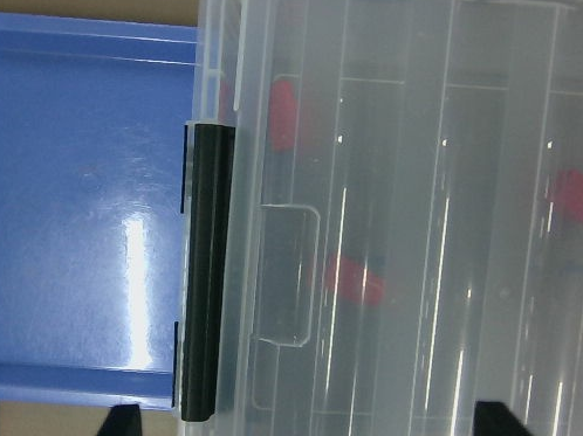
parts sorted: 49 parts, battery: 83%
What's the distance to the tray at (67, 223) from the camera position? 19.0 in
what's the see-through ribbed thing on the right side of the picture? it looks like a clear plastic container with a few red things showing through it.
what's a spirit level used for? checking if a surface is level
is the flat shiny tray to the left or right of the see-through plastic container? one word left
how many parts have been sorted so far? 49 parts have been sorted so far.
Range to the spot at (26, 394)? 18.5 in
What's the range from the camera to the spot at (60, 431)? 19.7 in
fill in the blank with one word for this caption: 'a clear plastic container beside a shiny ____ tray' blue
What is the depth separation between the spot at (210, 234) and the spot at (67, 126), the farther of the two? 6.2 in
